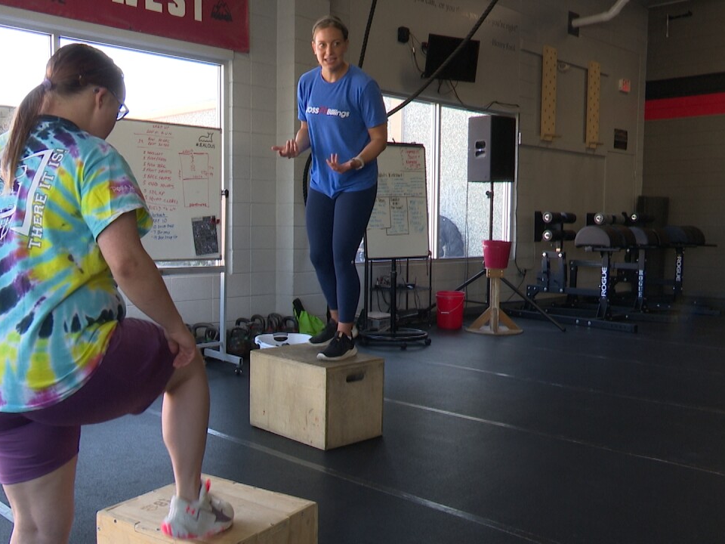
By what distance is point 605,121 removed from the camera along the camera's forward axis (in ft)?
29.5

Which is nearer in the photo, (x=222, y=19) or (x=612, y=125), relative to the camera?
(x=222, y=19)

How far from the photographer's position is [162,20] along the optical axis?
4.62m

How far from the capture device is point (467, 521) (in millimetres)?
2165

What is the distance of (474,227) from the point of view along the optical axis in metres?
7.44

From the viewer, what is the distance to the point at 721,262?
935 cm

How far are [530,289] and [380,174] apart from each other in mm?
2489

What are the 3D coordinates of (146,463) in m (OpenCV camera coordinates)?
(-0.83, 0.73, 2.68)

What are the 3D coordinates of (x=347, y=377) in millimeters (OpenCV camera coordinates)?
(-64, 431, 2890)

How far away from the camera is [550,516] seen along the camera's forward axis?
2.21 meters

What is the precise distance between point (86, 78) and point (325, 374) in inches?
70.3

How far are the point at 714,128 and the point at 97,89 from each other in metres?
9.65

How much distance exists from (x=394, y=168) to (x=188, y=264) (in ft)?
5.93

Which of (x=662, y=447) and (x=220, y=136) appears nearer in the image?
(x=662, y=447)

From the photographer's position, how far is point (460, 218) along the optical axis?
23.8 feet

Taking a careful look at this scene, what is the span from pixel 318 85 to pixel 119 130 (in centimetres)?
160

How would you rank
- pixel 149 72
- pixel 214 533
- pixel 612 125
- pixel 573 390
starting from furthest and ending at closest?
pixel 612 125, pixel 149 72, pixel 573 390, pixel 214 533

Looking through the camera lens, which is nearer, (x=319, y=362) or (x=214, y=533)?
(x=214, y=533)

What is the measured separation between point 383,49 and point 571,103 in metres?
3.22

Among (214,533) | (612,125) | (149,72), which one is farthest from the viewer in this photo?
(612,125)

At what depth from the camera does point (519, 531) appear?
210 cm

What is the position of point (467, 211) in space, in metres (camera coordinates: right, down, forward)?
(1.09, -0.62, 7.35)

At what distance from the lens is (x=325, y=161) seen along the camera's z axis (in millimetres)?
2815
